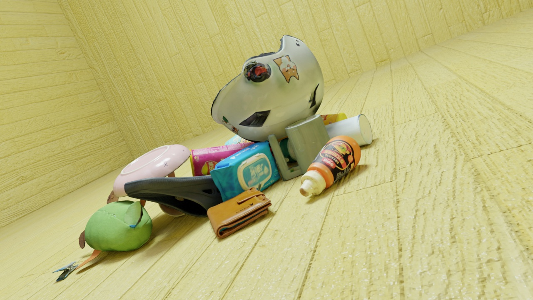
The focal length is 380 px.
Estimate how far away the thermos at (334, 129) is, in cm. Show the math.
Edges: (281, 150), (370, 128)
Real size across the view ≈ 21.0 cm
Apparent size = √((370 - 281)² + (150 - 128)²) = 92 px
Distance = focal length × real size / apparent size = 380 × 21.0 / 92 = 86.7 cm
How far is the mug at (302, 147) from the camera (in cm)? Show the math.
Edges: (274, 158), (329, 137)
Real size across the view ≈ 12.3 cm
Apparent size = √((329 - 274)² + (158 - 137)²) = 59 px
Distance = focal length × real size / apparent size = 380 × 12.3 / 59 = 79.2 cm
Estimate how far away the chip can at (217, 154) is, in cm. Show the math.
Edges: (191, 153), (258, 144)
Real size across the view ≈ 17.0 cm
Apparent size = √((258 - 191)² + (153 - 144)²) = 68 px
Distance = focal length × real size / apparent size = 380 × 17.0 / 68 = 95.0 cm
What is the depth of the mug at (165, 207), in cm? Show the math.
Edges: (169, 174), (179, 216)
Real size across the view ≈ 10.4 cm
Apparent size = √((179 - 169)² + (216 - 174)²) = 43 px
Distance = focal length × real size / apparent size = 380 × 10.4 / 43 = 91.9 cm
